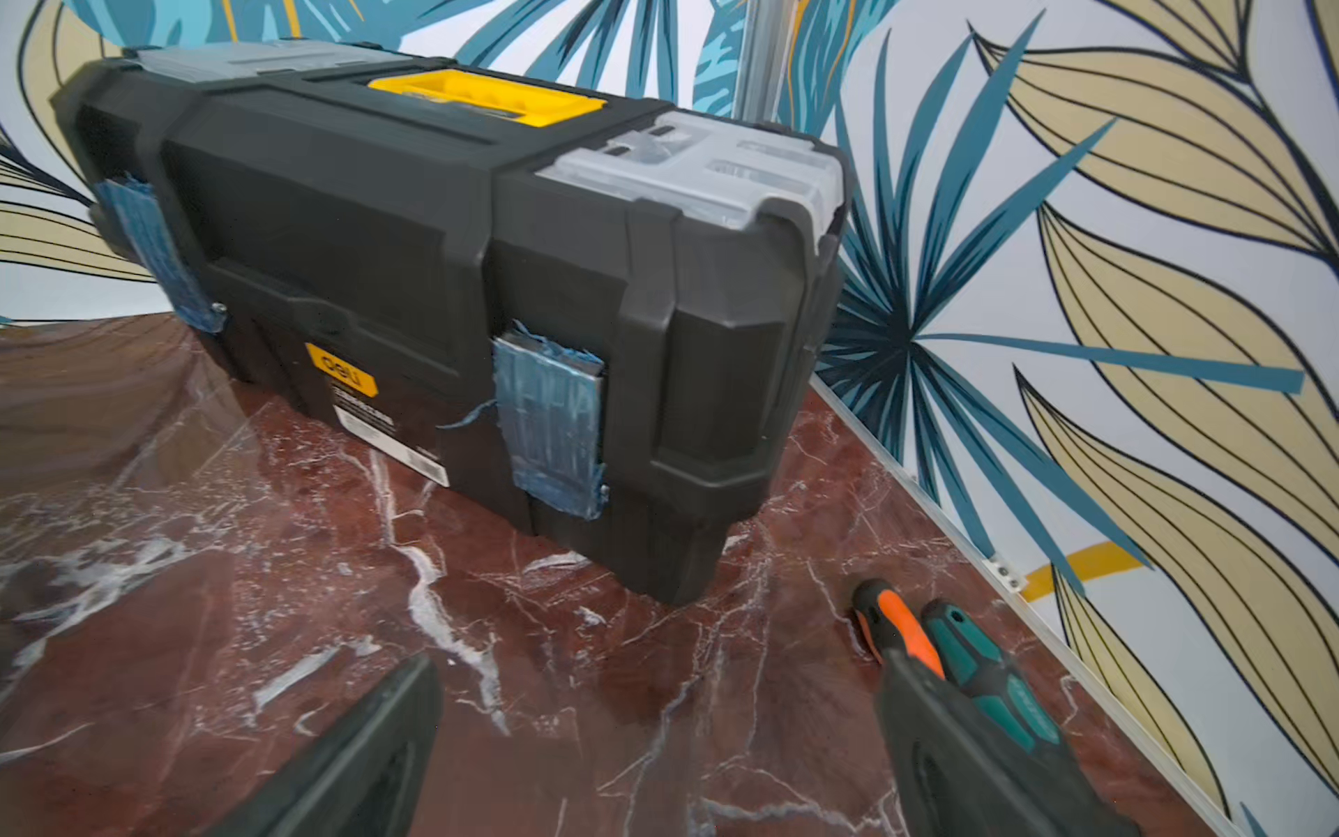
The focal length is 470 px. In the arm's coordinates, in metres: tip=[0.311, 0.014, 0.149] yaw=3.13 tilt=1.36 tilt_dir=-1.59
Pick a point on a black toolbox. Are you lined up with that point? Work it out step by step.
Black toolbox: pixel (448, 290)
Where the gripper would land if lowered vertically: below the picture
Error right in the picture ≈ -0.078 m
Error up in the picture ≈ 0.115 m
Picture right, in the arm's axes = (cos(yaw), sin(yaw)) = (cos(3.13), sin(3.13)) = (-1.000, 0.012)
Picture up, in the arm's axes = (-sin(yaw), cos(yaw)) = (-0.012, -1.000)
Move = error right * picture right + error up * picture up = -0.078 * (-1.000, 0.012) + 0.115 * (-0.012, -1.000) = (0.077, -0.116) m
New position = tip + move = (0.311, 0.014) + (0.077, -0.116) = (0.388, -0.102) m
Length of the move = sqrt(0.077^2 + (-0.116)^2) = 0.139 m
Lined up (within 0.02 m)? 0.139 >= 0.02, so no
